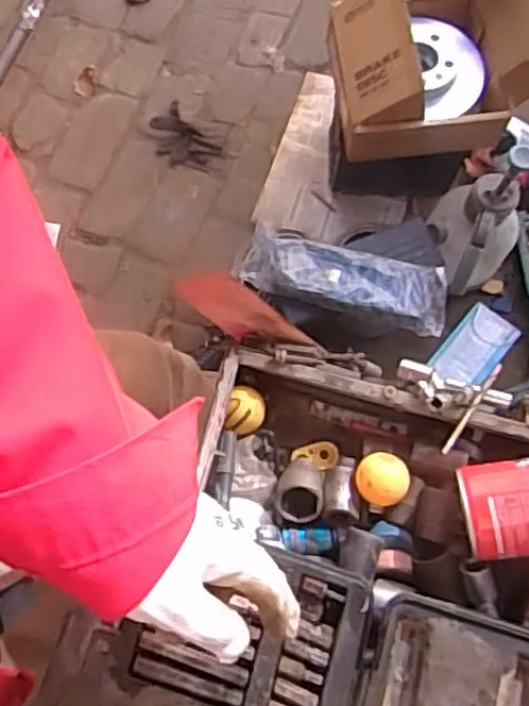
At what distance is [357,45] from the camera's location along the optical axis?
120.3cm

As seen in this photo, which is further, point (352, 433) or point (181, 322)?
point (181, 322)

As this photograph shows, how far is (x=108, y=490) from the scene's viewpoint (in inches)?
13.72

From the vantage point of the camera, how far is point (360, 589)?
0.512 metres

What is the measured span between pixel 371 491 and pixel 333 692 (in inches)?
5.45

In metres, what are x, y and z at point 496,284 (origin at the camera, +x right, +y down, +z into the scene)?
(0.414, -0.124, 1.353)

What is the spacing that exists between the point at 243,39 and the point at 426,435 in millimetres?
1173

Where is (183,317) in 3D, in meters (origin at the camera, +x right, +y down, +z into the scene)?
(-0.150, -0.066, 1.343)

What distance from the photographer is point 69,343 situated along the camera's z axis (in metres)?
0.353

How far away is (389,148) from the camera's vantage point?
3.961 ft

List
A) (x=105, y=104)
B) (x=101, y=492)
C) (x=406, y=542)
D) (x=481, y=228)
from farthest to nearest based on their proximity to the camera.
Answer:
(x=105, y=104) > (x=481, y=228) > (x=406, y=542) > (x=101, y=492)

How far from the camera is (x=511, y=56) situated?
1259 mm

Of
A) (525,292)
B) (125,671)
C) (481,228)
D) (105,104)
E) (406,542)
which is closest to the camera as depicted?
(125,671)

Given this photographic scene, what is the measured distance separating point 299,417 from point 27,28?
1.191m

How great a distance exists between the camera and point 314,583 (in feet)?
1.663

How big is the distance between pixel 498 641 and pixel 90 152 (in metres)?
1.223

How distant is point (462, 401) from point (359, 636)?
0.182 m

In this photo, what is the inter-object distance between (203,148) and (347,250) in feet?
1.486

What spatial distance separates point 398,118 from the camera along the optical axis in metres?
1.154

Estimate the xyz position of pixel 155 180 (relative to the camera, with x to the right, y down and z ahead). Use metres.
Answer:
(-0.216, -0.342, 1.432)

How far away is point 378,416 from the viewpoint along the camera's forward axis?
2.023 feet

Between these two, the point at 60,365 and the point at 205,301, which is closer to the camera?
the point at 60,365

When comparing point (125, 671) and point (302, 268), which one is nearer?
point (125, 671)
